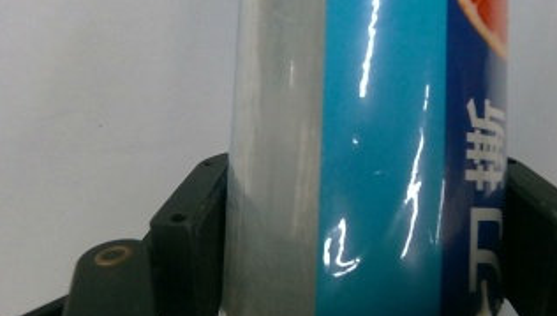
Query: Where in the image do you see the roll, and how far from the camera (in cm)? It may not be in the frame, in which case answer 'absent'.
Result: column 365, row 156, 5.5 cm
